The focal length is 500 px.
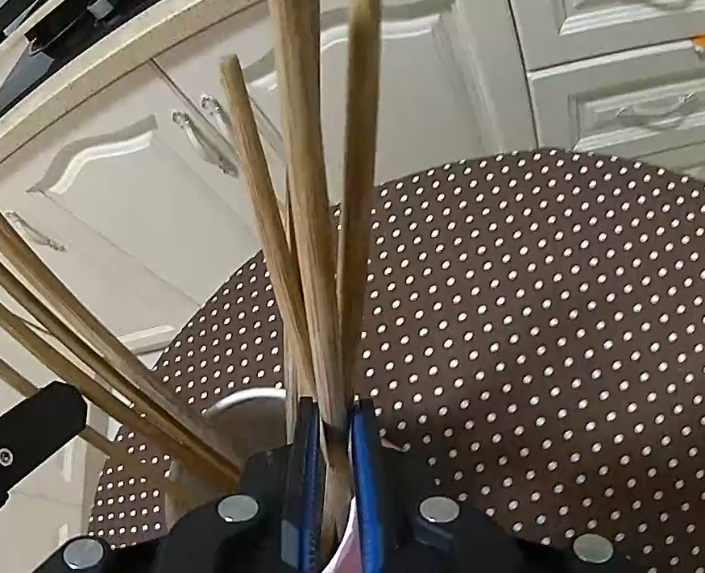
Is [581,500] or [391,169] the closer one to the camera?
[581,500]

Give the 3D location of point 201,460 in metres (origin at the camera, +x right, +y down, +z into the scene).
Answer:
(-0.056, 0.066, 0.173)

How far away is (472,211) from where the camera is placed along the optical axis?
30.0cm

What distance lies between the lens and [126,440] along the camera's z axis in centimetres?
32.4

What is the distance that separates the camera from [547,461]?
21.9cm

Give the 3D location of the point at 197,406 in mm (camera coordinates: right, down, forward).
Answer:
(-103, 80, 314)

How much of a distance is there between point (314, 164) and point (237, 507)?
0.062m

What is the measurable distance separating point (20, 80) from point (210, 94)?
0.374m

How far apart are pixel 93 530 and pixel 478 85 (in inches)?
24.27

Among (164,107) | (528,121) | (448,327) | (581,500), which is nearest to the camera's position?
(581,500)

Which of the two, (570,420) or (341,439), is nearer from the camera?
(341,439)

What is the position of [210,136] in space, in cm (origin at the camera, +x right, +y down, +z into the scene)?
(-18.6, -19.9, 61.9)

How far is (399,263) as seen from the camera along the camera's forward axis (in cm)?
30.5

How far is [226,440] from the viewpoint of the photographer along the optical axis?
178 millimetres

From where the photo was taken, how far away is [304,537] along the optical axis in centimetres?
7.6

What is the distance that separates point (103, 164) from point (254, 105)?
24.9 cm

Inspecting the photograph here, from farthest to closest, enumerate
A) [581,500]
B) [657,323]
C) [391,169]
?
1. [391,169]
2. [657,323]
3. [581,500]

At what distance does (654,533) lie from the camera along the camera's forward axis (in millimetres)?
180

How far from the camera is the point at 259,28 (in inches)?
19.07

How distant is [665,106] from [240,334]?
0.661 m

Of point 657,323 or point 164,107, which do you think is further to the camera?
point 164,107

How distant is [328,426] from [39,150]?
27.20 inches

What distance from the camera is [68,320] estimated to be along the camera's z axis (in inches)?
5.80
